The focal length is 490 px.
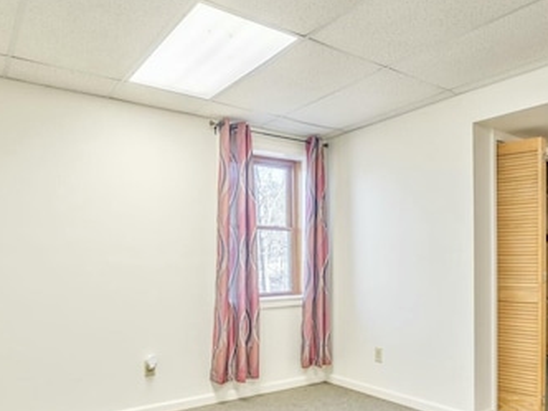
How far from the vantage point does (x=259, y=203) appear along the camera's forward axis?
4650mm

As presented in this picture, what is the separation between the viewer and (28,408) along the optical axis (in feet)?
11.1

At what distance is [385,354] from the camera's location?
3.98 m

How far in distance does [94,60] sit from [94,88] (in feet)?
1.73

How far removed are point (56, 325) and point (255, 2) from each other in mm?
2504

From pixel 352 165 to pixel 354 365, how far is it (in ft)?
5.97

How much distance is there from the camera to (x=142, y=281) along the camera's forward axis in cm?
388

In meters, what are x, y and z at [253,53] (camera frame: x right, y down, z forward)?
(-0.10, -0.89, 3.08)

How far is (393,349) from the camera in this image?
3.91 m

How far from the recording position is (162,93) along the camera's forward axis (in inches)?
146

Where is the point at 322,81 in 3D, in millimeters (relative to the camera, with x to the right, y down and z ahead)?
(338, -802, 3310)

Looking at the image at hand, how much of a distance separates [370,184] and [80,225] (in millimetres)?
2285

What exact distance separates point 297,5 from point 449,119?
167 centimetres

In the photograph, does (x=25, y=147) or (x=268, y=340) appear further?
(x=268, y=340)

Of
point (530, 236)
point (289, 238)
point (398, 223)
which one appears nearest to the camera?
point (530, 236)

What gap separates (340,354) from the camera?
4490 millimetres

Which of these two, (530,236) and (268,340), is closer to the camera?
(530,236)

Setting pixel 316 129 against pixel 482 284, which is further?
pixel 316 129

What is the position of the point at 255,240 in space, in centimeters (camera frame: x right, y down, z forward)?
(-14, 30, 421)

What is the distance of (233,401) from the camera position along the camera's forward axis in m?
4.03

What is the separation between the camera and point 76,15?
104 inches

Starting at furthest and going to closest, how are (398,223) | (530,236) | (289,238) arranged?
(289,238) → (398,223) → (530,236)

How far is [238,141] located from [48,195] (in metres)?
1.45
